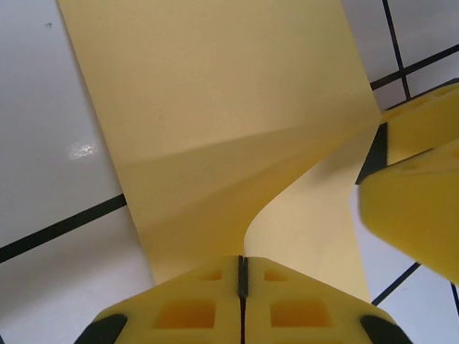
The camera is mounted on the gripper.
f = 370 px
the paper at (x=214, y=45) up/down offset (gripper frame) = up by 4.5 cm
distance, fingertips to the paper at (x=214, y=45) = 8.0 cm
